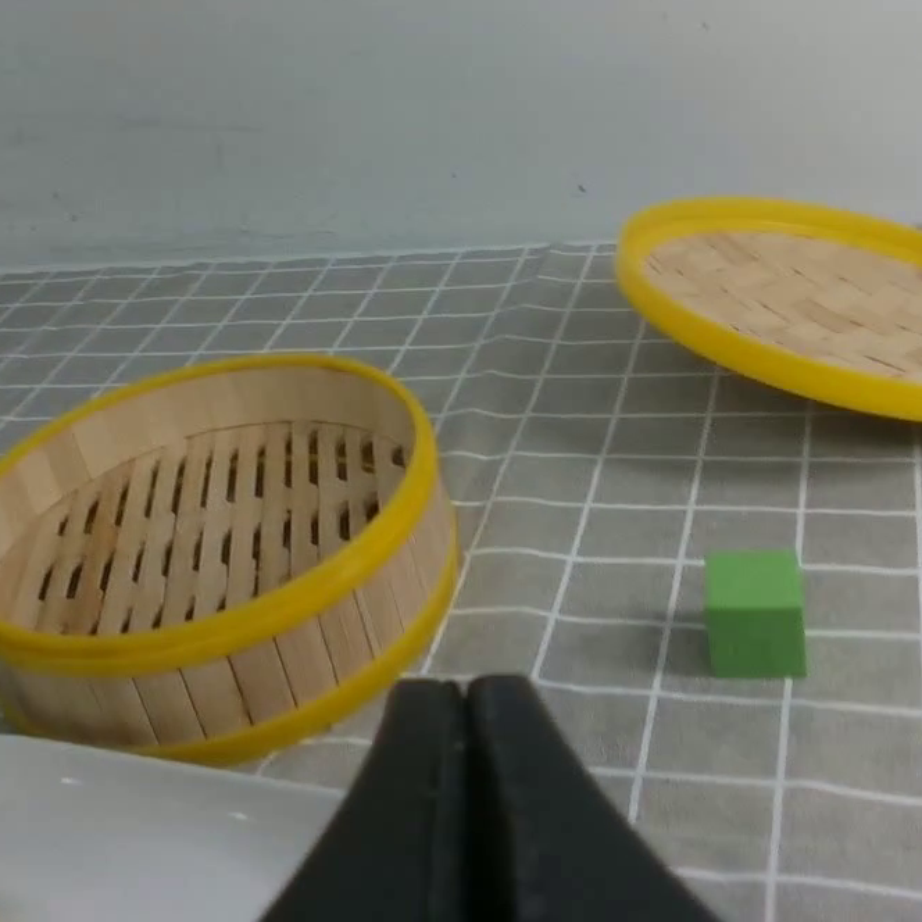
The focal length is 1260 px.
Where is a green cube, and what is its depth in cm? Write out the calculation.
Pixel: (750, 576)
Edges: (755, 551), (755, 676)
Apparent size = 676 − 551 = 125 px
Actual size ≈ 4.9 cm
Distance = focal length × actual size / apparent size = 1260 × 4.9 / 125 = 49.4 cm
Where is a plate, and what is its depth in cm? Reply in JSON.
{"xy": [84, 833], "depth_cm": 47.0}
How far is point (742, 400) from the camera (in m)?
0.670
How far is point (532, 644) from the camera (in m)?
0.534
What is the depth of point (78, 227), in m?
1.033
